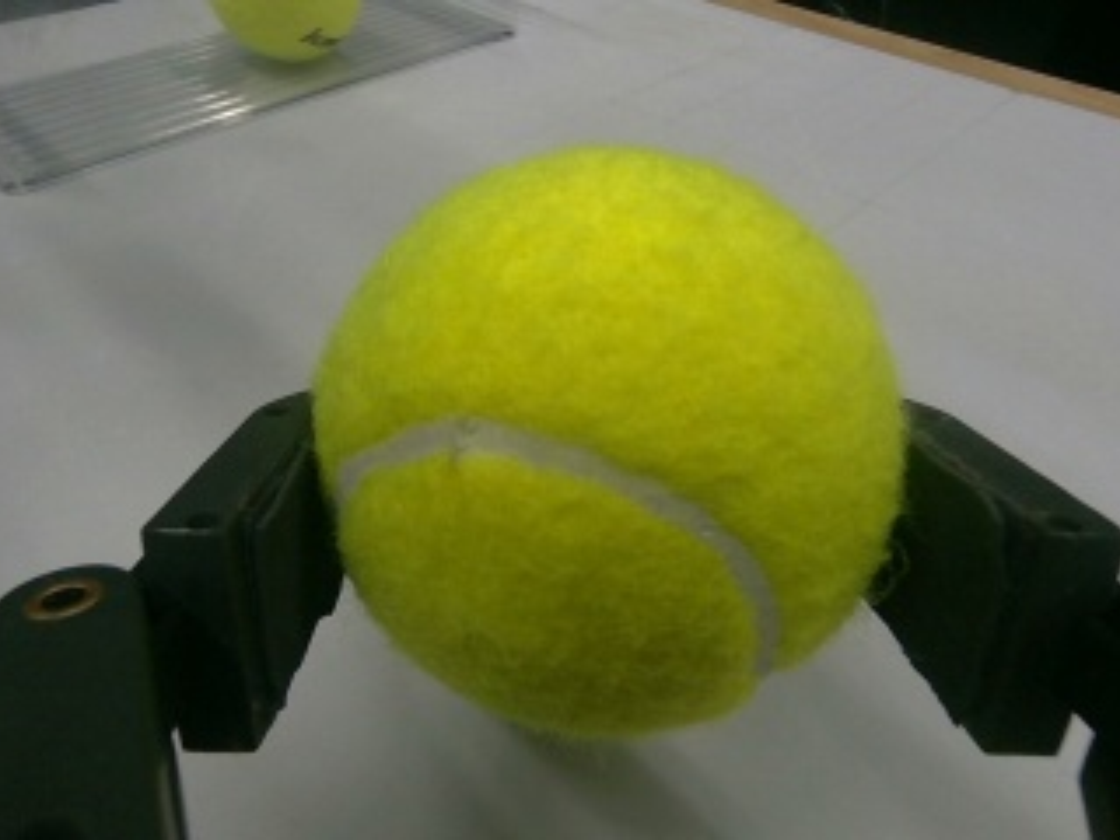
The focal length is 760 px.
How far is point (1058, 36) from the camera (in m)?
1.310
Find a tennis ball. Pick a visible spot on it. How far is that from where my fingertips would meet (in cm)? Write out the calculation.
Where the fingertips would meet: pixel (591, 463), depth ≈ 11.2 cm
Tennis ball: pixel (610, 407), depth ≈ 5.7 cm
Ahead = object depth - fingertip depth = 5.7 - 11.2 = -5.5 cm
Right of the fingertips ≈ -0.3 cm
Down from the fingertips ≈ -0.7 cm
Total distance = √(ahead² + right² + down²) = √((-5.5)² + (-0.3)² + (-0.7)²) = 5.6 cm
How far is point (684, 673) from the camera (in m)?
0.067
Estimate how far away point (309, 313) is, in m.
0.215
